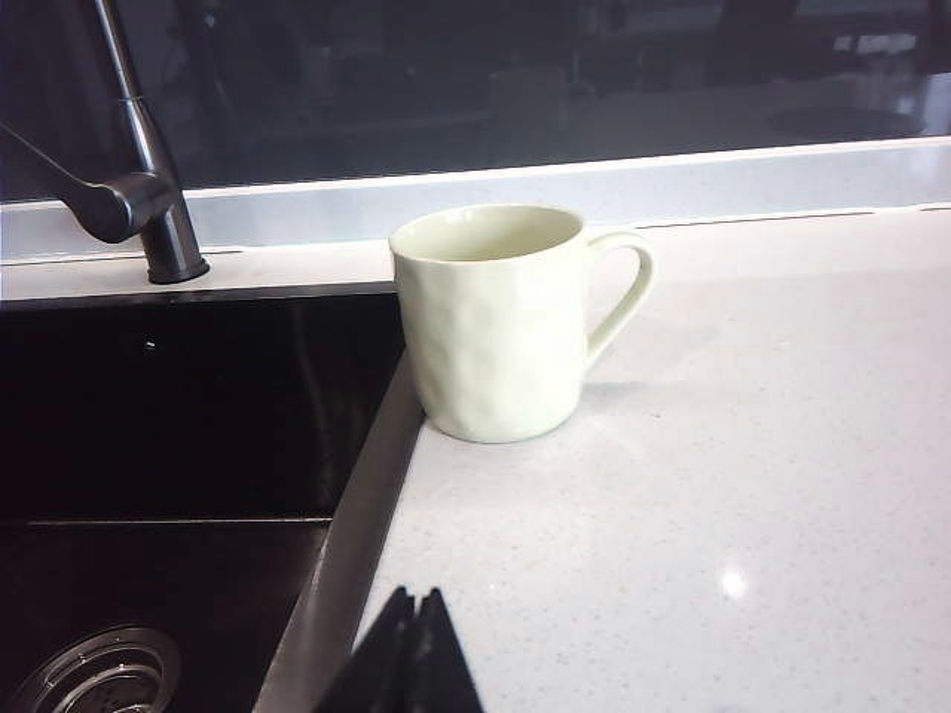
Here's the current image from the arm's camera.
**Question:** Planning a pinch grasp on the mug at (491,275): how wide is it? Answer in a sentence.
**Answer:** It's about 0.119 m across.

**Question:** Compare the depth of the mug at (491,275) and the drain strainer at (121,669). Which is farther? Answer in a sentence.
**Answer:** The drain strainer lies farther out.

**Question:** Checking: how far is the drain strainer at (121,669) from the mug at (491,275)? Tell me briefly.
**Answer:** Straight line: 0.413 m.

